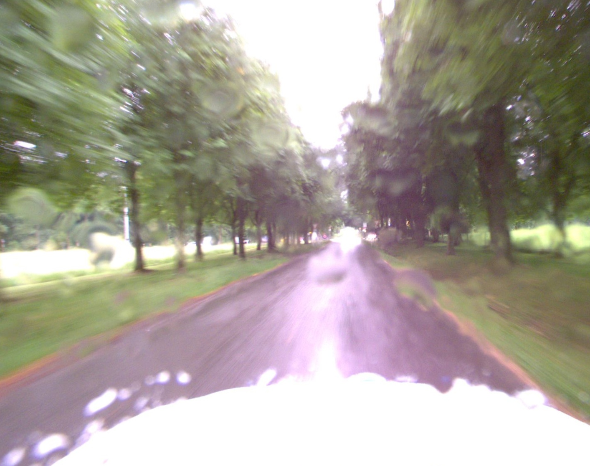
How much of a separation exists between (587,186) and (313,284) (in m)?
17.4

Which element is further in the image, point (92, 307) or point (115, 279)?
point (115, 279)

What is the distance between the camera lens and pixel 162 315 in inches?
346

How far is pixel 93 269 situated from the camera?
2955cm

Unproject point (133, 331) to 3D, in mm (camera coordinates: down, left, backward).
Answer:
(1714, 2798, -7574)

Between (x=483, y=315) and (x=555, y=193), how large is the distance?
16.0 m

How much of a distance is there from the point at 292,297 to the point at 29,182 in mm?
12080

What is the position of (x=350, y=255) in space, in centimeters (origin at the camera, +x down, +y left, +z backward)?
(148, -388, -2690)

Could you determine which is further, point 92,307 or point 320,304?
point 92,307

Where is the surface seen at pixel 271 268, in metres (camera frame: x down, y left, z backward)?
(1.71, 1.03, -20.20)

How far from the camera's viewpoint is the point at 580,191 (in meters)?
20.6

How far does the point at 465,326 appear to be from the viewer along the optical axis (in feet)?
20.5

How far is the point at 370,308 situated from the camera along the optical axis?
25.6 ft

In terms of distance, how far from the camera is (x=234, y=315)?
7.96 m

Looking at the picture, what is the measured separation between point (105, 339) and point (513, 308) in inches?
330

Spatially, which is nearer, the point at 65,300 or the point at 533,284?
the point at 533,284

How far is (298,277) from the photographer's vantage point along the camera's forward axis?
14386 millimetres

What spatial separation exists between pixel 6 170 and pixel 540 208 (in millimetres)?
28228

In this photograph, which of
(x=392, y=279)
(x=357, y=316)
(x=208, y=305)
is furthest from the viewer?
(x=392, y=279)

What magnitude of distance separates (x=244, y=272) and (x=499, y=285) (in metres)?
9.66

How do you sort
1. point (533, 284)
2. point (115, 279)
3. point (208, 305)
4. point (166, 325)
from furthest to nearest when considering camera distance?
point (115, 279), point (533, 284), point (208, 305), point (166, 325)

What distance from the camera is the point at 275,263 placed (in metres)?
22.3

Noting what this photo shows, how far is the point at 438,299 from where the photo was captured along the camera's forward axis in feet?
28.2
